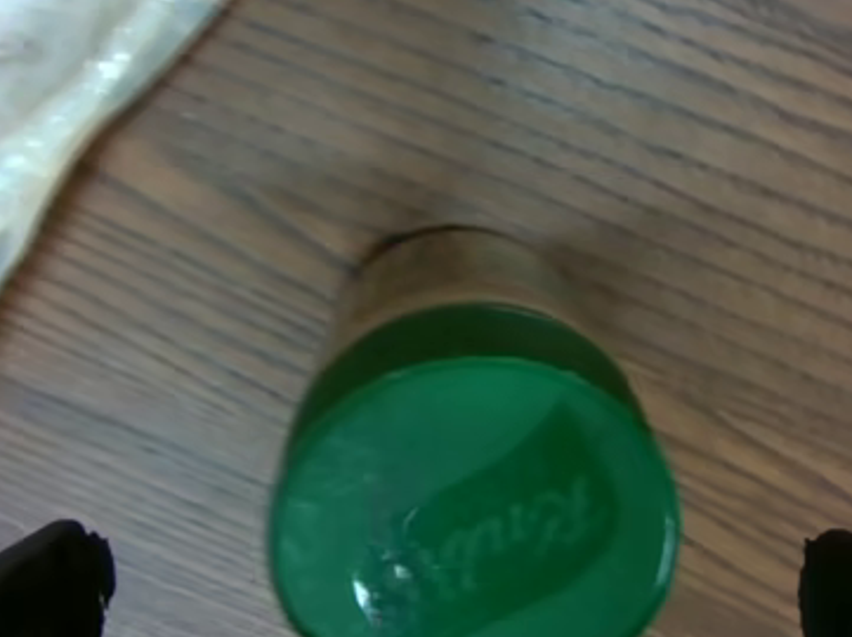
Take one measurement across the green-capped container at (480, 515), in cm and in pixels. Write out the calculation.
True span ≈ 6.4 cm
Edge pixels: (302, 408), (674, 560)
Span in pixels = sqrt((674 - 302)^2 + (560 - 408)^2) = 402 px
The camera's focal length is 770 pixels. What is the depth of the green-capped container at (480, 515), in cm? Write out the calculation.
Depth = focal length * true span / span in pixels = 770 * 6.4 / 402 = 12.3 cm
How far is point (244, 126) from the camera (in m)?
0.181
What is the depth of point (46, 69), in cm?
15.3
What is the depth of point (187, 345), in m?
0.196
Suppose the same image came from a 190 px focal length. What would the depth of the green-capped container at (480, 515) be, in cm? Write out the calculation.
Depth = focal length * true span / span in pixels = 190 * 6.4 / 402 = 3.0 cm
